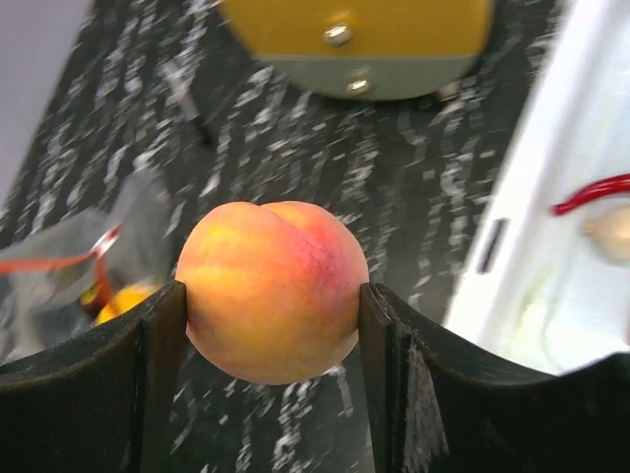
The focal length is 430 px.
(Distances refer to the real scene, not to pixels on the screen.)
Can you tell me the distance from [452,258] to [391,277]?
6.1 cm

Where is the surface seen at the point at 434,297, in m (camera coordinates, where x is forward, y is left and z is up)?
(0.412, -0.114, -0.058)

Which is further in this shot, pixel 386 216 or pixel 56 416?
pixel 386 216

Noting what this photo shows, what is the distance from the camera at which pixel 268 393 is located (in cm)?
44.3

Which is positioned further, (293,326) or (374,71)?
(374,71)

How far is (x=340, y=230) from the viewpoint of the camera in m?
0.14

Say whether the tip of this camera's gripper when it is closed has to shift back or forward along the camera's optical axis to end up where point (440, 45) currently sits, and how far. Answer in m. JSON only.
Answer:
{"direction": "forward", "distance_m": 0.207}

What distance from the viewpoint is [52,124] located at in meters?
0.67

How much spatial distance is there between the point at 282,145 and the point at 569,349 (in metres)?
0.36

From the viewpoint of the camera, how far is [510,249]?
26.5 centimetres

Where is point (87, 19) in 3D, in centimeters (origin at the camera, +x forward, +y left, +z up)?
(71.1, 39.0, 37.1)

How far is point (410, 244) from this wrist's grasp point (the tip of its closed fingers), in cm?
30.4

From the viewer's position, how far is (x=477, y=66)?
1.496 ft

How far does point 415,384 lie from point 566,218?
36.4 centimetres

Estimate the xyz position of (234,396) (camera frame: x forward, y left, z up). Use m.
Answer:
(0.454, 0.087, -0.172)

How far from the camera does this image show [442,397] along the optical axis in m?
0.07

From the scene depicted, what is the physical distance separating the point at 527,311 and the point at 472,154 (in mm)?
161

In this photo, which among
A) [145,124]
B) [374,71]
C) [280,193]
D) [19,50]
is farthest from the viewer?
[19,50]

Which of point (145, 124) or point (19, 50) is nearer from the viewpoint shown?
point (145, 124)

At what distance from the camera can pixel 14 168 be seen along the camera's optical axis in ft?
2.23

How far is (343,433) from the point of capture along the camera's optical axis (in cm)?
40.8

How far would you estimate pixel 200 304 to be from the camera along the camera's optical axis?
0.436ft

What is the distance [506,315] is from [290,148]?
0.29 m

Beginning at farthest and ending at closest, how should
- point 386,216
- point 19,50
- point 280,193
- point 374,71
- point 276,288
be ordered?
point 19,50, point 280,193, point 386,216, point 374,71, point 276,288

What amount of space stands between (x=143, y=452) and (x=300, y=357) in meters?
0.05

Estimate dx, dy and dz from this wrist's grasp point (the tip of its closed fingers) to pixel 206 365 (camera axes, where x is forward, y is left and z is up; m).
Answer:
(0.327, 0.109, -0.126)

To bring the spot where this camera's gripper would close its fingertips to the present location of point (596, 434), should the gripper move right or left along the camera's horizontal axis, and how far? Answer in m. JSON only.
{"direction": "right", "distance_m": 0.042}
